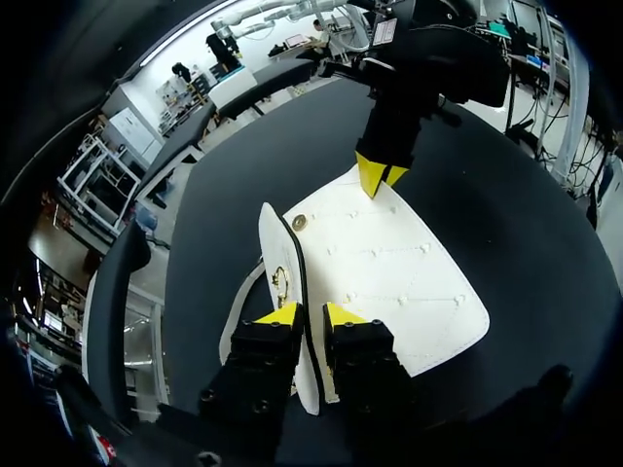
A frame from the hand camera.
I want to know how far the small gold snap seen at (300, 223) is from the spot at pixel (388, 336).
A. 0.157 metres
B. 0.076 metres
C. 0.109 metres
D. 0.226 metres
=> A.
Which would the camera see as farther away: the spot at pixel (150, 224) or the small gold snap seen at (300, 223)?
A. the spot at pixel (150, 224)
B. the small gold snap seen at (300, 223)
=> A.
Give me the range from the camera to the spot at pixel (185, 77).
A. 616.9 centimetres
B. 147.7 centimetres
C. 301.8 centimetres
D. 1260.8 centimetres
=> C.
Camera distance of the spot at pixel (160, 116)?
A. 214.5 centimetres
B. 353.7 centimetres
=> B.
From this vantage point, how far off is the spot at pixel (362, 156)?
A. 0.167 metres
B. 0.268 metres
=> A.
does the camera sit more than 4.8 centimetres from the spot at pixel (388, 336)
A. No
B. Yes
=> B.
